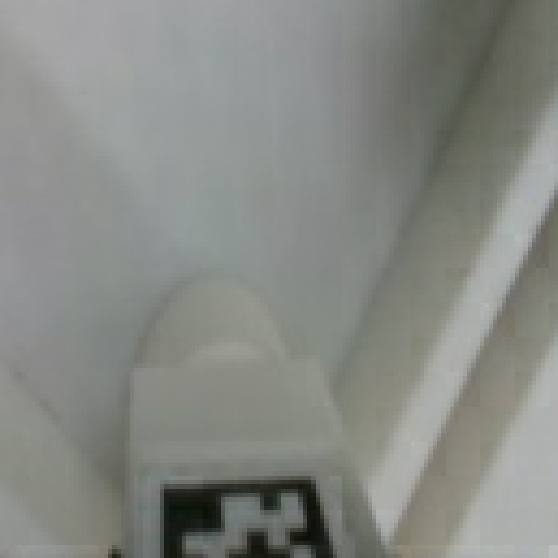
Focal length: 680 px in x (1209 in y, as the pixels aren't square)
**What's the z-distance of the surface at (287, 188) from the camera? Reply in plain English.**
The surface at (287, 188) has a depth from the camera of 0.139 meters.

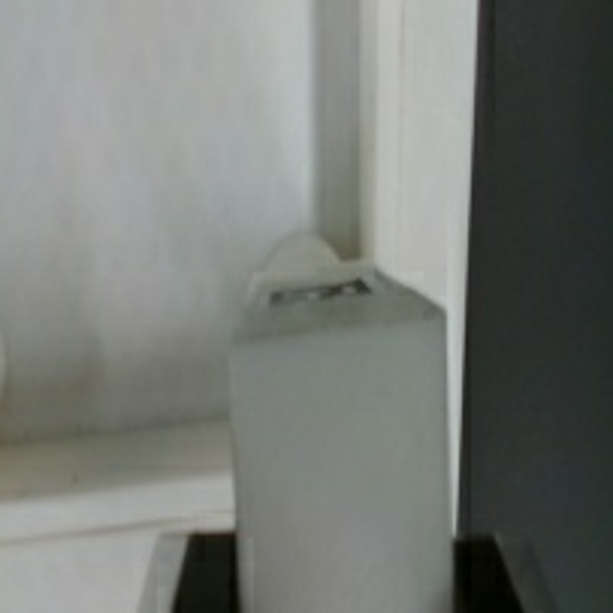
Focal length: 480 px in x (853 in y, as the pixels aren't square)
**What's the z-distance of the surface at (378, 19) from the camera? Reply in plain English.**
The surface at (378, 19) has a depth from the camera of 0.128 meters.

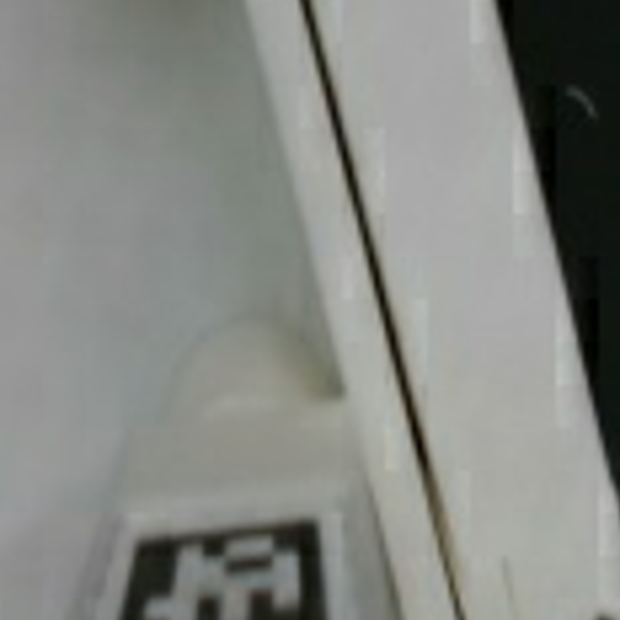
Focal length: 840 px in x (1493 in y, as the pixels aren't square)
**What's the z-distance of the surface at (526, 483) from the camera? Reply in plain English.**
The surface at (526, 483) has a depth from the camera of 0.117 meters.

